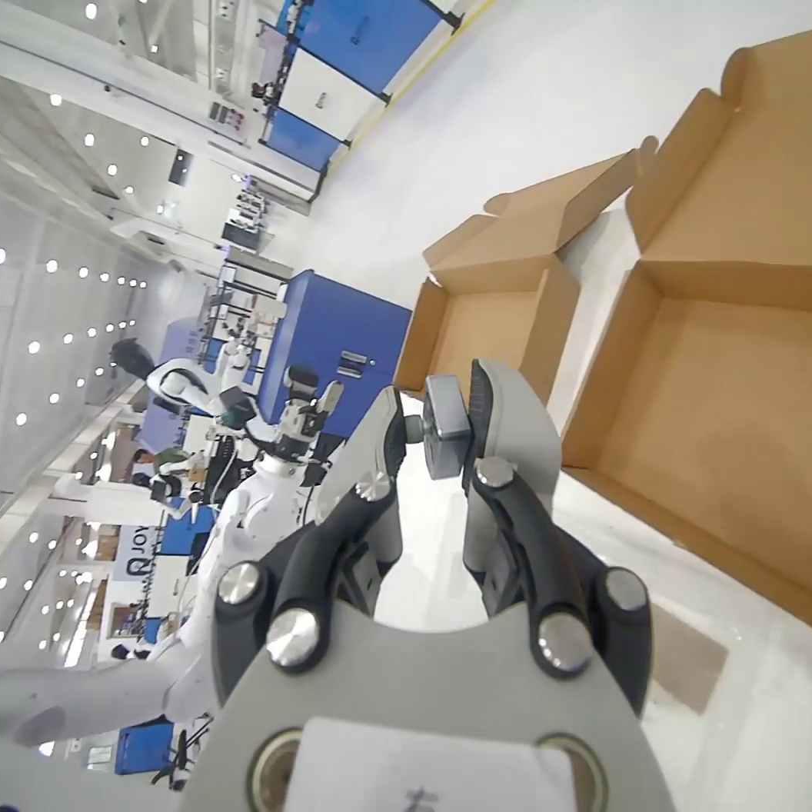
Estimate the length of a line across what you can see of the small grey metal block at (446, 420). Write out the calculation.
Physical span ≈ 3.5 cm
Opposite edges: (442, 374), (451, 477)
Span in the image = sqrt((451 - 442)^2 + (477 - 374)^2) = 103 px
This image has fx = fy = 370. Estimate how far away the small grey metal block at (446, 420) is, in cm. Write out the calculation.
Distance from the camera = focal length * physical span / span in the image = 370 * 3.5 / 103 = 12.6 cm
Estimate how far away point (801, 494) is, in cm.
26.6
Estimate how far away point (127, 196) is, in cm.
536.7
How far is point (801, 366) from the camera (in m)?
0.285
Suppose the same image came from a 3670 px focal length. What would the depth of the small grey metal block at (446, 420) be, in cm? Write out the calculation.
Distance from the camera = focal length * physical span / span in the image = 3670 * 3.5 / 103 = 124.7 cm
